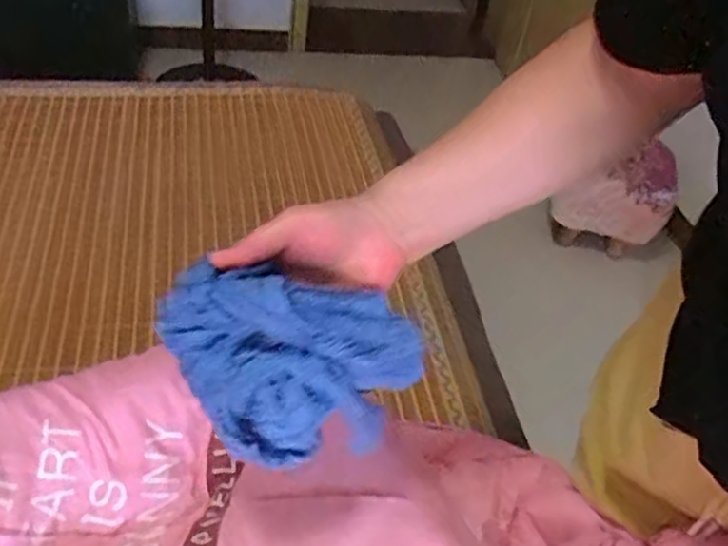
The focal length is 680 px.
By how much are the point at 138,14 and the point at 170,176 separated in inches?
65.01

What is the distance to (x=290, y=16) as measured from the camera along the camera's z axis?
255.1cm

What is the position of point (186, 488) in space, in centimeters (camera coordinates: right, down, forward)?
(-16.6, 20.0, 62.8)

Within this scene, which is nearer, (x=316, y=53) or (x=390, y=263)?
(x=390, y=263)

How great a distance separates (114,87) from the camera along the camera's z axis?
51.49 inches

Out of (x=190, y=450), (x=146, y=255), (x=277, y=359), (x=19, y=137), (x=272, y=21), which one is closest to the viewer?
(x=277, y=359)

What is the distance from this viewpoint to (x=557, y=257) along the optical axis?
0.82 meters

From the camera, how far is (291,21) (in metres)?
2.56

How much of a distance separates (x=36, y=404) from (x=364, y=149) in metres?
0.77

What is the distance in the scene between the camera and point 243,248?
17.28 inches

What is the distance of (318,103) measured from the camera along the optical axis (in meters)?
1.28

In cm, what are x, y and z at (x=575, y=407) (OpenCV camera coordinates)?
(24.2, 15.4, 79.5)

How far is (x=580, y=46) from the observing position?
443 millimetres

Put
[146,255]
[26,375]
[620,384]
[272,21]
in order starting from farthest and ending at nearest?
[272,21]
[146,255]
[26,375]
[620,384]

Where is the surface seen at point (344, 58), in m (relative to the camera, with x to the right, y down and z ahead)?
(-0.084, -0.895, 2.845)

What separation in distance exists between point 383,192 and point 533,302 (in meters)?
0.42

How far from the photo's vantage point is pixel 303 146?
1.21 meters

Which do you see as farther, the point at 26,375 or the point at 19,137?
the point at 19,137

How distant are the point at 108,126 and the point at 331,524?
892 mm

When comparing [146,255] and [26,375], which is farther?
[146,255]

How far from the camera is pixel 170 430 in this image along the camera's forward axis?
2.123 ft

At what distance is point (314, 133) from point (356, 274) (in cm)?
80.5

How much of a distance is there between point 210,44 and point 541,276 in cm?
188.8
